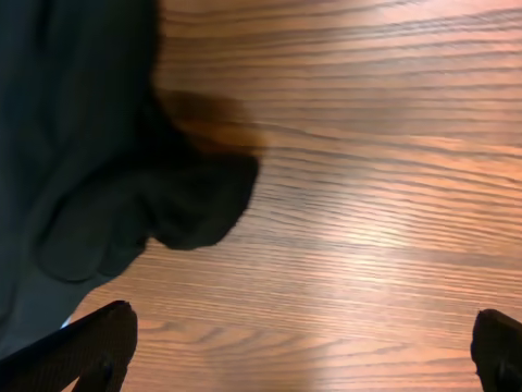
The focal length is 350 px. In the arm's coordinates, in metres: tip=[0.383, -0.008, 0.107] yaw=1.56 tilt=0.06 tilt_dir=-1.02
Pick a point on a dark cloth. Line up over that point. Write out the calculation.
Dark cloth: at (86, 180)
Going straight down, the gripper lands at: (316, 158)
Error right in the image ~ -0.115 m
Error up in the image ~ -0.002 m
Image right, in the arm's axes = (cos(yaw), sin(yaw)) = (cos(1.56), sin(1.56)) = (0.011, 1.000)
Image up, in the arm's axes = (-sin(yaw), cos(yaw)) = (-1.000, 0.011)
Move = error right * image right + error up * image up = -0.115 * (0.011, 1.000) + (-0.002) * (-1.000, 0.011) = (0.001, -0.115) m
New position = tip + move = (0.383, -0.008) + (0.001, -0.115) = (0.384, -0.123) m
Length of the move = sqrt(0.001**2 + (-0.115)**2) = 0.115 m
Lined up before the move (within 0.02 m)? 0.115 >= 0.02, so no
